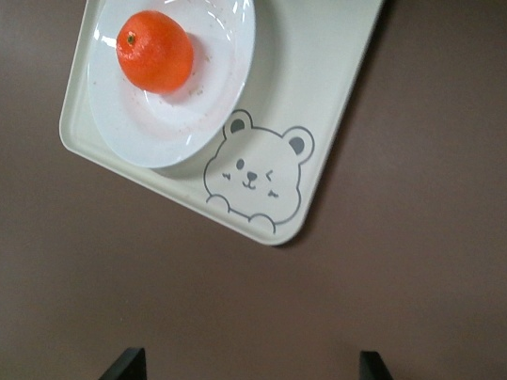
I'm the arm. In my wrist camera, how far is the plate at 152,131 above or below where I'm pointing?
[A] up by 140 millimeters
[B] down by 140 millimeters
[A]
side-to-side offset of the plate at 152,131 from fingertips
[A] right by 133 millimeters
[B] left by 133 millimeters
[B]
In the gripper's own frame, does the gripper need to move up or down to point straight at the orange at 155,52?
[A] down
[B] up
[B]
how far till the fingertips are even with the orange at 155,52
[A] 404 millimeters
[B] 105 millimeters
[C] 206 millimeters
[C]
